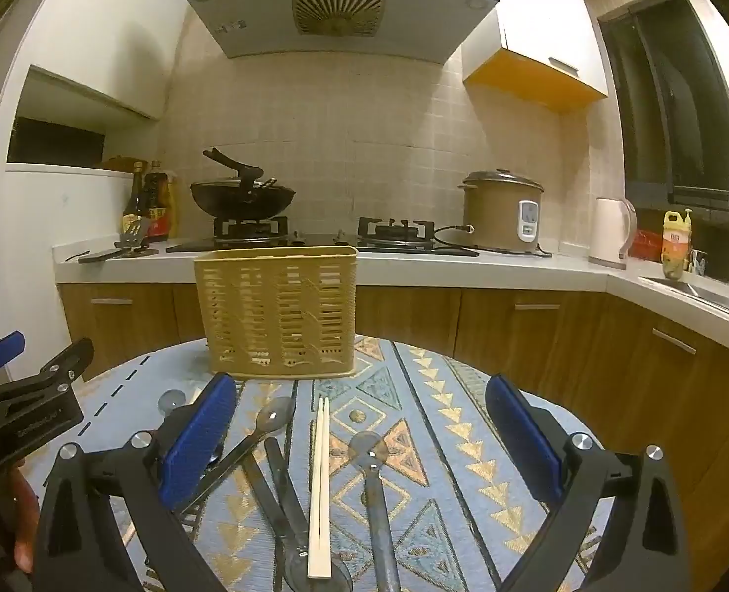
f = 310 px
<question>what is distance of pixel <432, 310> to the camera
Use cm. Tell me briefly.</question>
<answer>Relative to the camera, pixel <432, 310> sits at a depth of 61.4 centimeters.</answer>
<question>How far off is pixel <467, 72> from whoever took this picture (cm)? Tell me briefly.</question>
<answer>The z-distance from the camera to pixel <467, 72> is 94.9 centimeters.</answer>
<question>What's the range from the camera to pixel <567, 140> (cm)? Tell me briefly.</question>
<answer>Seen from the camera, pixel <567, 140> lies at a depth of 105.6 centimeters.</answer>
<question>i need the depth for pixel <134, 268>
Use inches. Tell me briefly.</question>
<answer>The distance from the camera to pixel <134, 268> is 19.9 inches.</answer>
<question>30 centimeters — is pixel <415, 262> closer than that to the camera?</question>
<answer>No</answer>
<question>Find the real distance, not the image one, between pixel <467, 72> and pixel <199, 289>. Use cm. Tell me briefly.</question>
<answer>Measured point to point, pixel <467, 72> and pixel <199, 289> are 126.9 centimeters apart.</answer>
